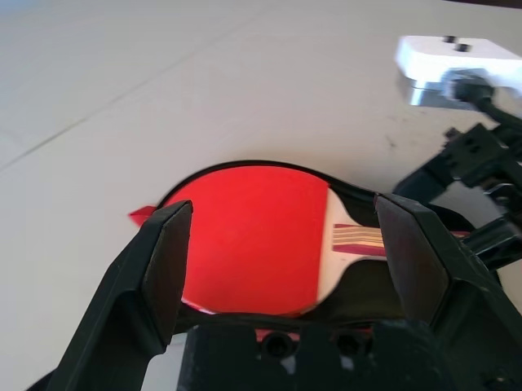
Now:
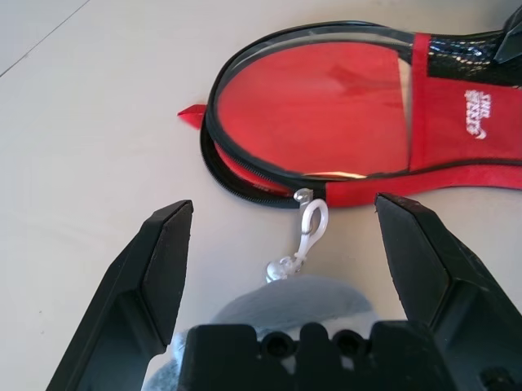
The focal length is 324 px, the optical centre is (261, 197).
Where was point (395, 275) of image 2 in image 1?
on the gripper
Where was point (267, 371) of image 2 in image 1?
on the gripper
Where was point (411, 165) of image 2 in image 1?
hidden
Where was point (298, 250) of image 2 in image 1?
hidden
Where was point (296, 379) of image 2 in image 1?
on the gripper
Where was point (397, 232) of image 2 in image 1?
on the gripper
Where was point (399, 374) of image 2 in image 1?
on the gripper
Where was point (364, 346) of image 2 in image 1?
on the gripper
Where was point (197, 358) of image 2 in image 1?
on the gripper
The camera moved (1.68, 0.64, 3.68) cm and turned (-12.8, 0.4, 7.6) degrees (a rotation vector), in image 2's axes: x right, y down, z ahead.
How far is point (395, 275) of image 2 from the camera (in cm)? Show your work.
Match in image 1: it moves with the camera, so can't triangulate
Depth ≈ 10.5 cm
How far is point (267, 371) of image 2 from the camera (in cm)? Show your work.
Match in image 1: it moves with the camera, so can't triangulate
Depth ≈ 5.8 cm
